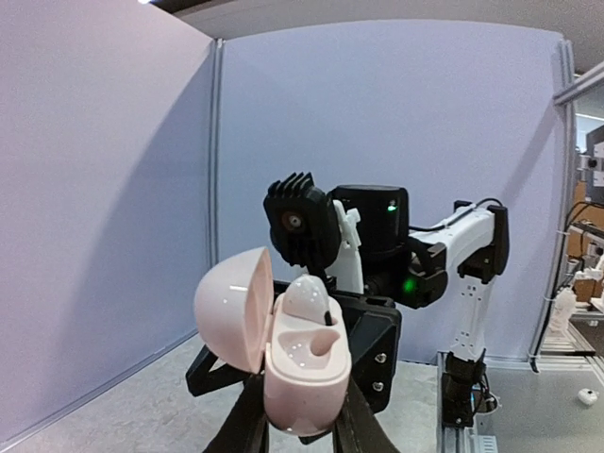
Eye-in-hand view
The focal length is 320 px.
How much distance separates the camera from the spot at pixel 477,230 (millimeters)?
411 millimeters
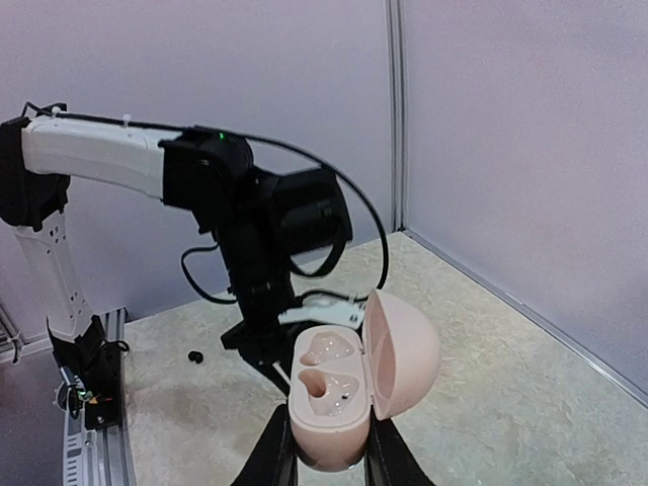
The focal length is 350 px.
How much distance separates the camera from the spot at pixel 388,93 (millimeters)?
763 millimeters
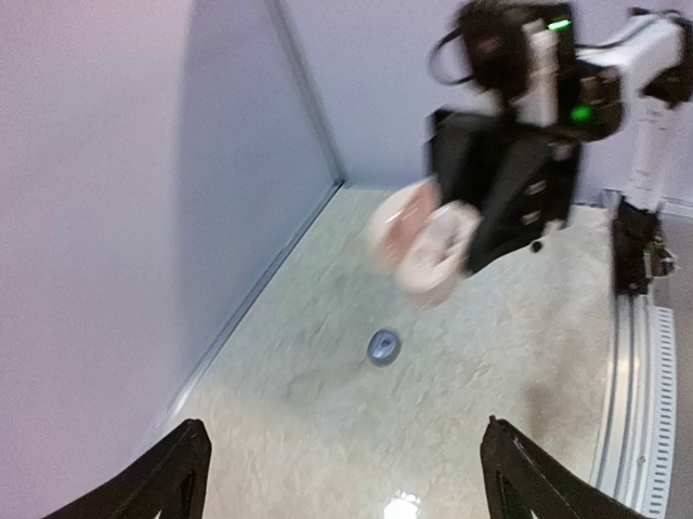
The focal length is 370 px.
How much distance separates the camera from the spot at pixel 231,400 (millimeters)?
627 millimeters
